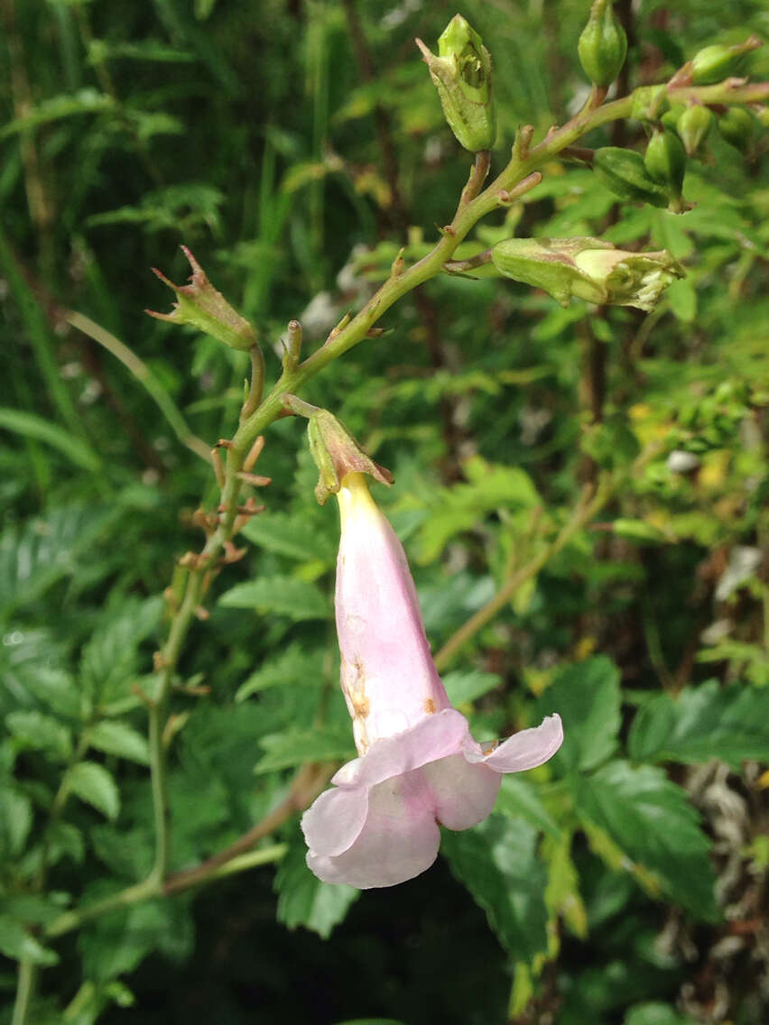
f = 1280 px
Work out whether the curved flower tube at (400,724) or the broad green leaf at (653,829) is the more distant one.
The broad green leaf
whether the surface at (699,718) is farther from the viewer than the surface at (382,613)
Yes or no?
Yes
Give me the depth of the surface at (647,749). Use cm.
Around 24.7 centimeters
I'm wondering how far the curved flower tube at (400,724) is from the broad green leaf at (653,829). Use cm.
Around 7.8 centimeters
